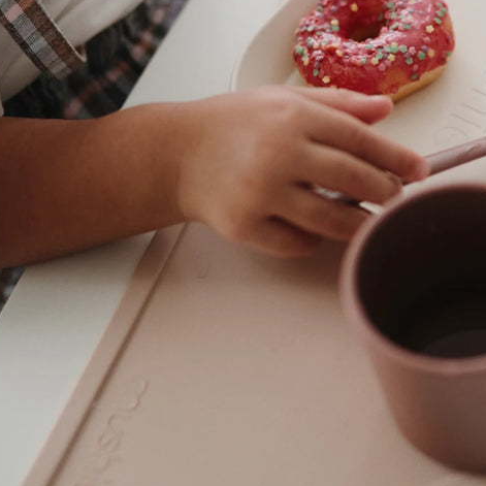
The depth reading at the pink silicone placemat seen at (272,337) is 591 millimeters.
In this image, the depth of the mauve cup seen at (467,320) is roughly 558 millimeters.
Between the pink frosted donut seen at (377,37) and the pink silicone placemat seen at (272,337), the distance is 141 millimeters.
